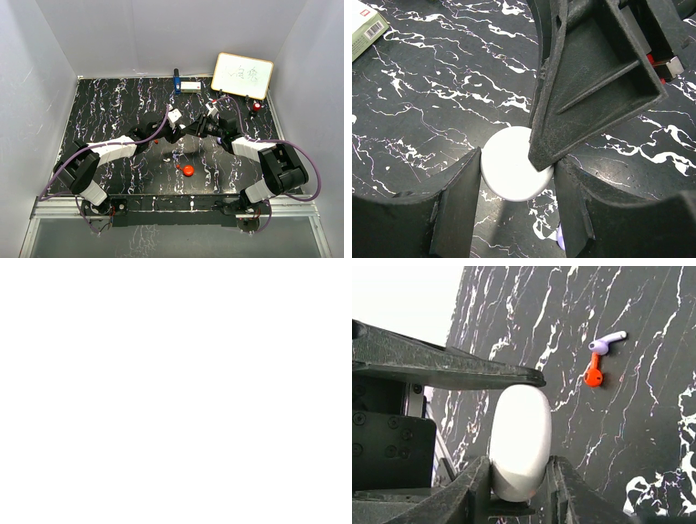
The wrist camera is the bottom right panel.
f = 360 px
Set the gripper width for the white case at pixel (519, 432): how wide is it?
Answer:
2.4 cm
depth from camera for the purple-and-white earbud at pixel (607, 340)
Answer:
29.7 cm
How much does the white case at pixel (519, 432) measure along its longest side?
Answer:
4.6 cm
